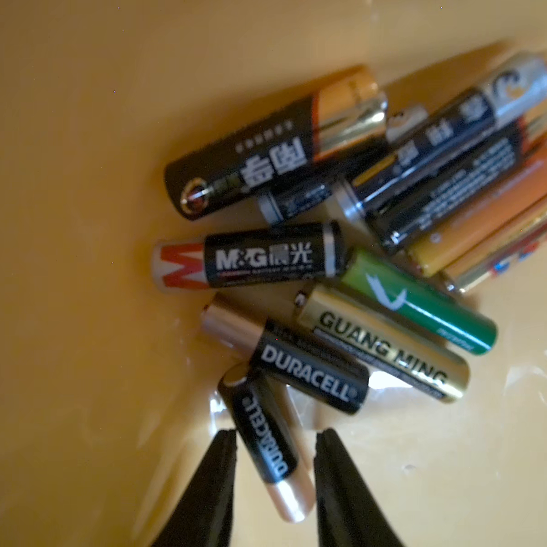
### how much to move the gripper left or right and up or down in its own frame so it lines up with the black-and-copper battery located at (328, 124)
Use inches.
0.4 to the right, 3.3 up

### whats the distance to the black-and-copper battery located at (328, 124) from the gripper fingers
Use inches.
3.4

